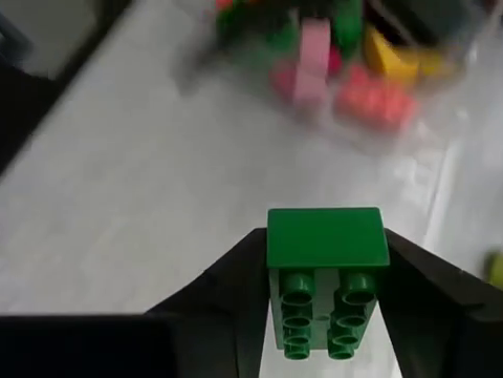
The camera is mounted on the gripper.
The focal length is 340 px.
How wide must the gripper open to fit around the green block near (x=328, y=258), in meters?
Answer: 0.028 m
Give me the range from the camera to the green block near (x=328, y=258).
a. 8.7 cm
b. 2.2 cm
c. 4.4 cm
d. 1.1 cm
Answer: a
